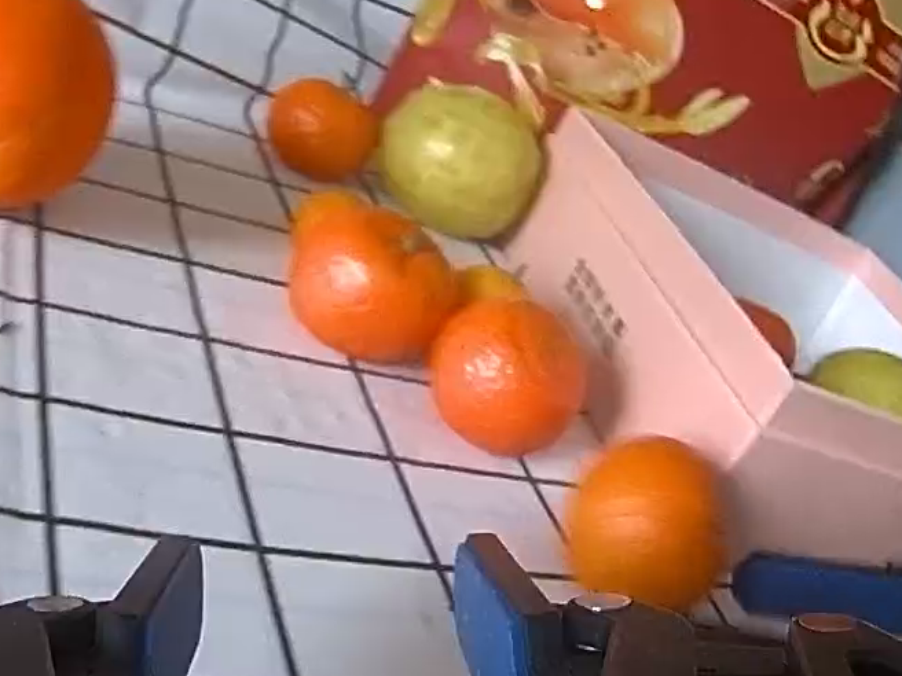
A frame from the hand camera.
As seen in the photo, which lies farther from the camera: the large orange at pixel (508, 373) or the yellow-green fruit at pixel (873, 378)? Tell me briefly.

Looks like the yellow-green fruit.

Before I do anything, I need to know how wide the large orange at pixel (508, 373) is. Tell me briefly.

My estimate is 46 mm.

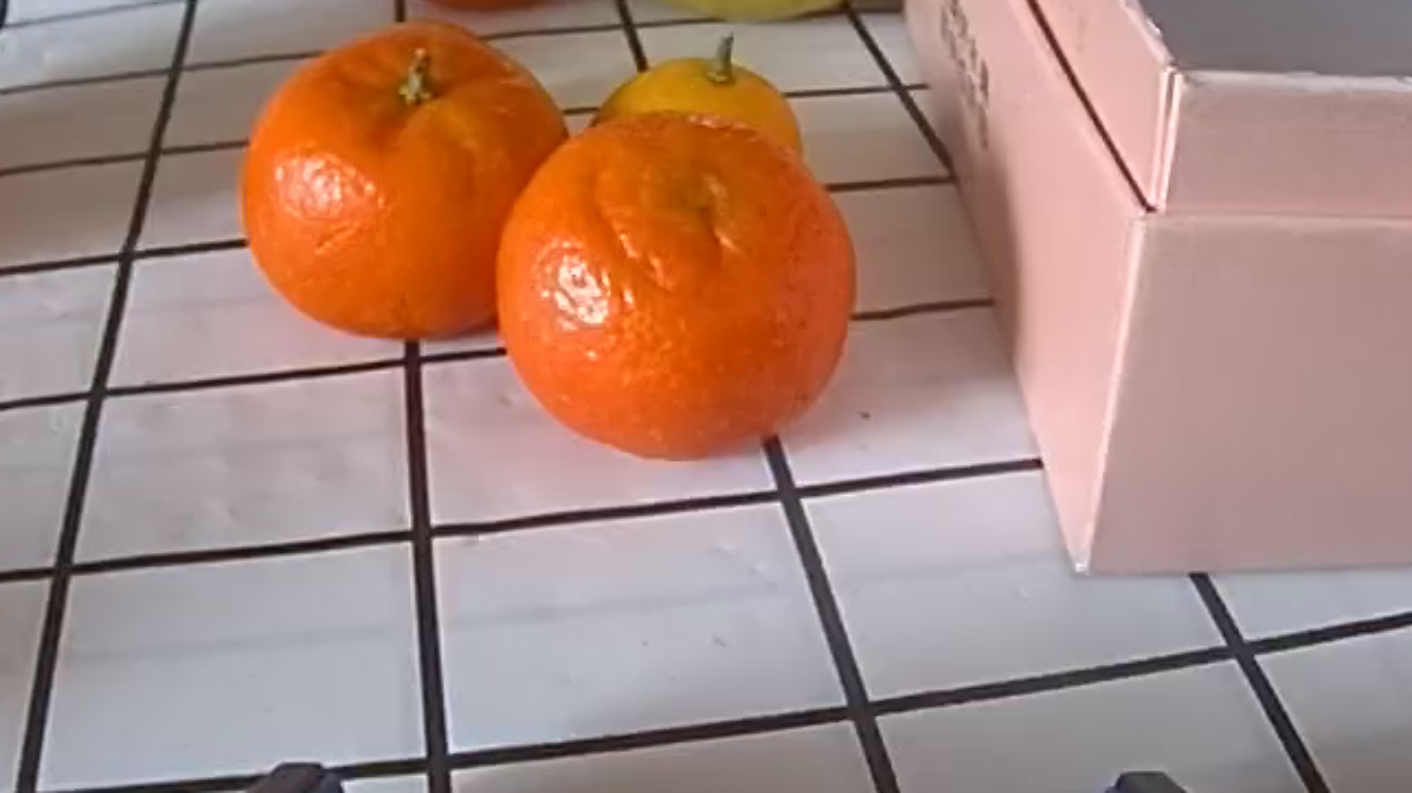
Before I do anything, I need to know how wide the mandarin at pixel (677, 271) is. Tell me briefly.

My estimate is 45 mm.

